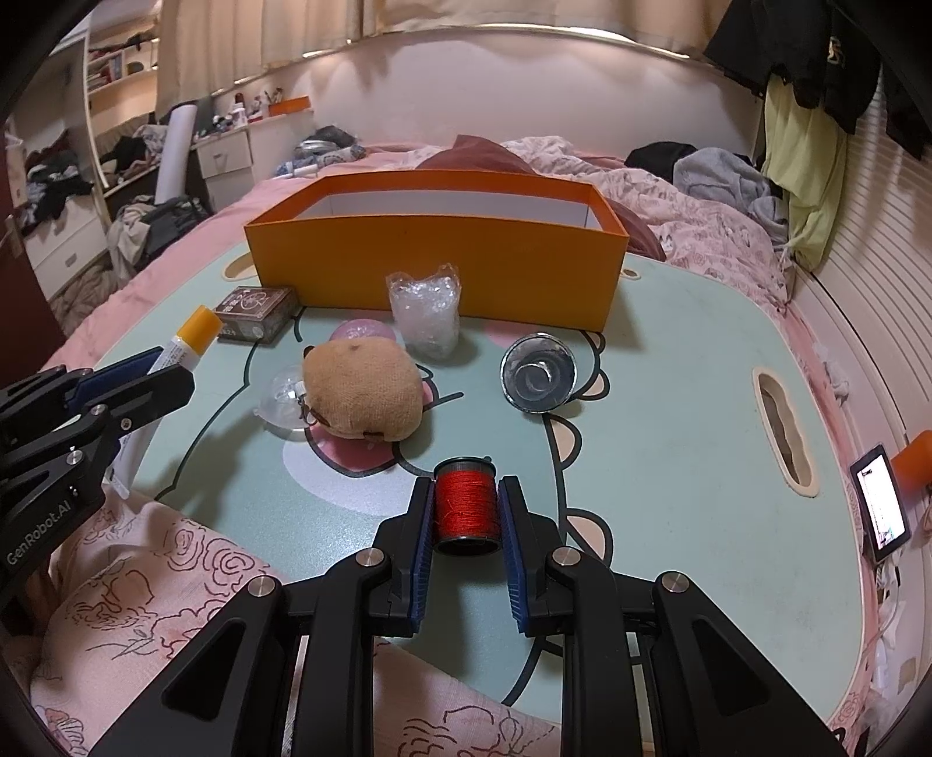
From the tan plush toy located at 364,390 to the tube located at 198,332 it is 0.08 m.
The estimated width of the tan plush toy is 0.05 m.
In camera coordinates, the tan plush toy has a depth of 0.14 m.
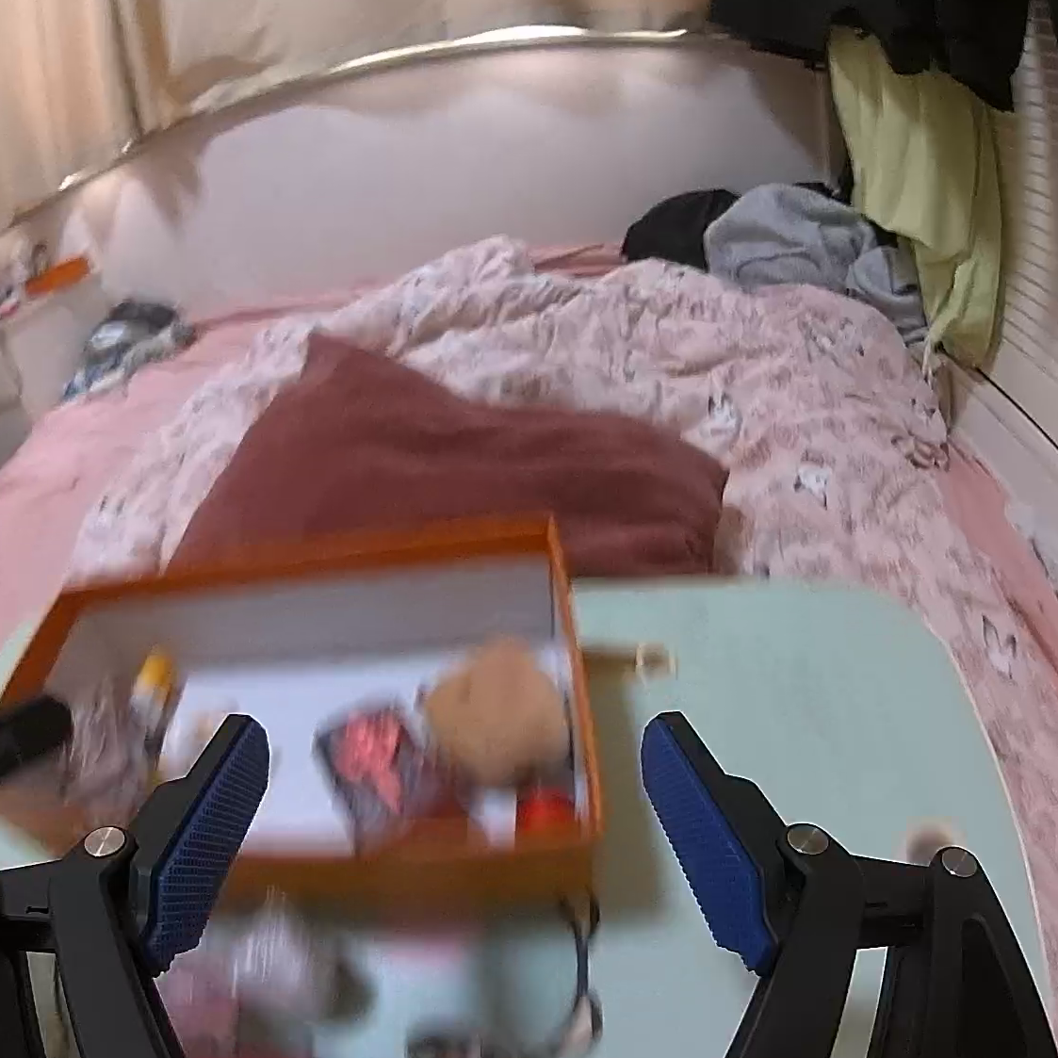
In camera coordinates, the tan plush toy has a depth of 0.20 m.
